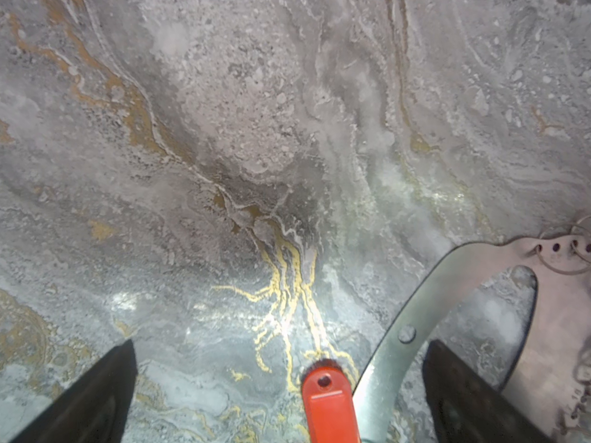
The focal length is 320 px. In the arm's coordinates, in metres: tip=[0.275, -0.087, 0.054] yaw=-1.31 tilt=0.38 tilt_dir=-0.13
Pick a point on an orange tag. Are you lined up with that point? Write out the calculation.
Orange tag: at (325, 387)
Going straight down, the gripper lands at: (259, 290)
Gap right in the picture ≈ 0.029 m
Gap up in the picture ≈ -0.045 m
Picture right, in the arm's axes = (cos(yaw), sin(yaw)) = (cos(-1.31), sin(-1.31)) = (0.258, -0.966)
Picture up, in the arm's axes = (-sin(yaw), cos(yaw)) = (0.966, 0.258)
Move = gap right × picture right + gap up × picture up = 0.029 × (0.258, -0.966) + (-0.045) × (0.966, 0.258) = (-0.036, -0.040) m
Target = tip + move = (0.275, -0.087) + (-0.036, -0.040) = (0.239, -0.127) m
Distance to move = √((-0.036)² + (-0.040)²) = 0.054 m
Lined up (within 0.02 m)? 0.054 ≥ 0.02, so no
